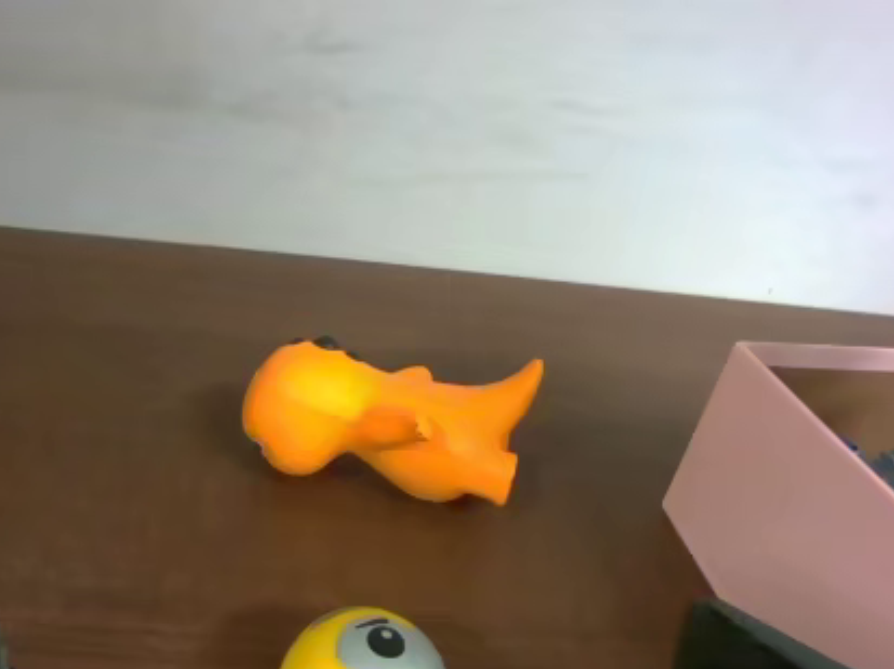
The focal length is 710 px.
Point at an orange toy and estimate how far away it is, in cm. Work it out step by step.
Pixel: (425, 429)
Edges: (246, 405), (508, 432)
Size in the image = sqrt((508 - 246)**2 + (432 - 405)**2) = 263 px
Real size ~ 12.8 cm
Distance = focal length * real size / size in the image = 710 * 12.8 / 263 = 34.6 cm
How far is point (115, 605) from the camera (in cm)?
29.4
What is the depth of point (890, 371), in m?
0.333
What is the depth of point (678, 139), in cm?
55.5
